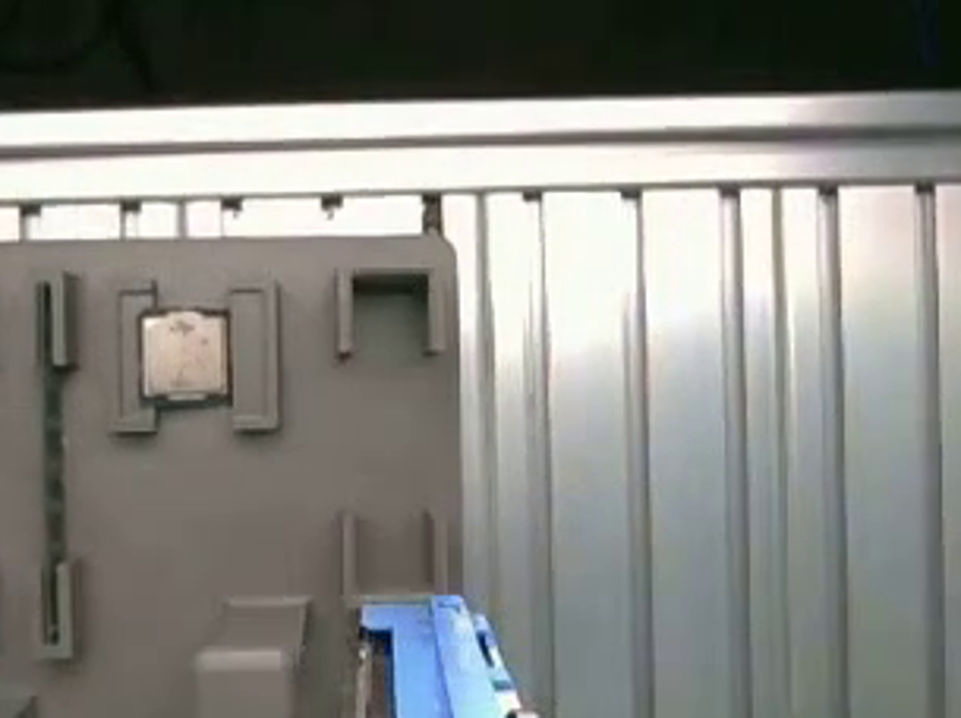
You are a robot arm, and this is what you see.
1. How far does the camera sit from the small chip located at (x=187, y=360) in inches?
18.8 inches
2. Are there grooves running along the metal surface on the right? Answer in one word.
Yes
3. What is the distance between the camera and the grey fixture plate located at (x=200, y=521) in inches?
19.2 inches
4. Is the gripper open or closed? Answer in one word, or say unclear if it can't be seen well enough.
Unclear
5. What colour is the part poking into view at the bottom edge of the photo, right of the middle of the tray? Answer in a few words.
Bright blue
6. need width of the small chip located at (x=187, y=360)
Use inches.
1.3 inches
